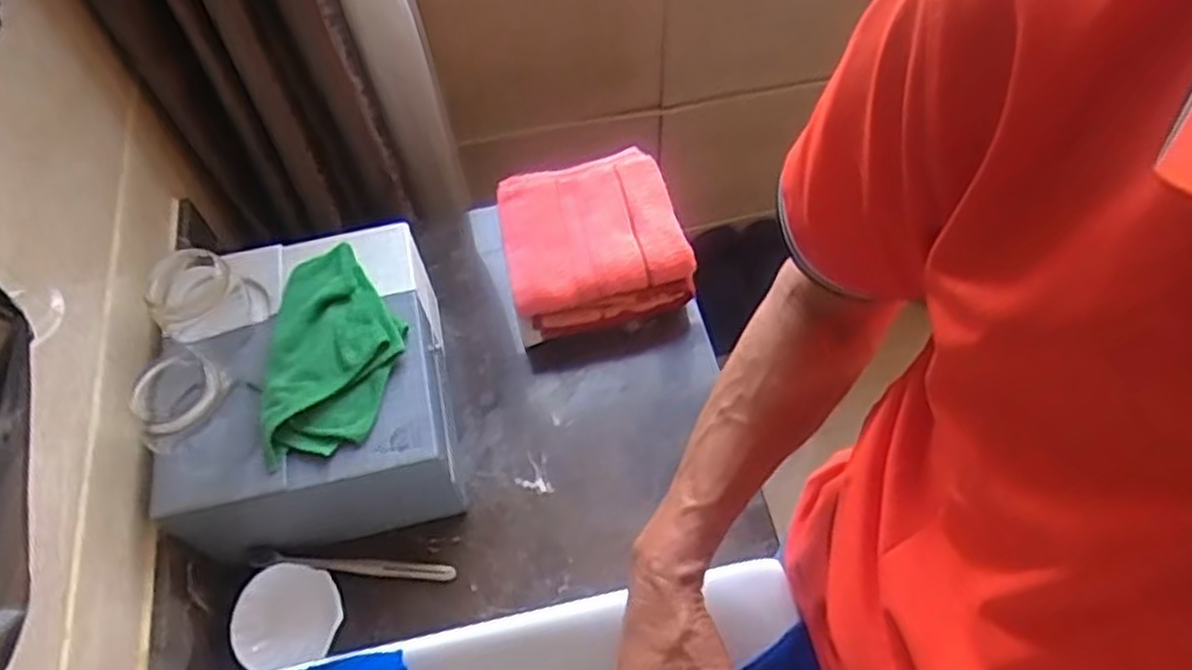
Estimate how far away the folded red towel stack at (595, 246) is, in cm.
84.2
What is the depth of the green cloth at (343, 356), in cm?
68.4
